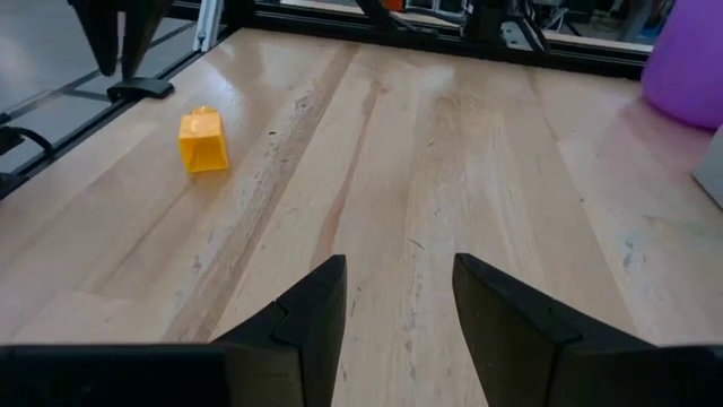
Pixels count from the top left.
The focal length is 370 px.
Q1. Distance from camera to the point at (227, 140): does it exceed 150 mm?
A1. Yes

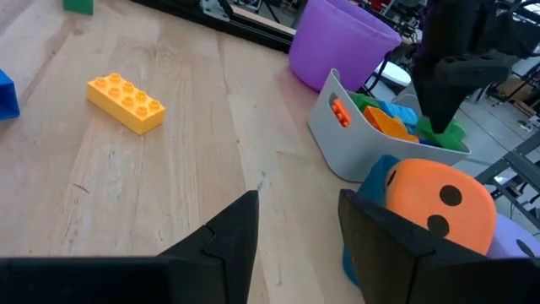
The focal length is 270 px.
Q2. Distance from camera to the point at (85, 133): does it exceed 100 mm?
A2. Yes

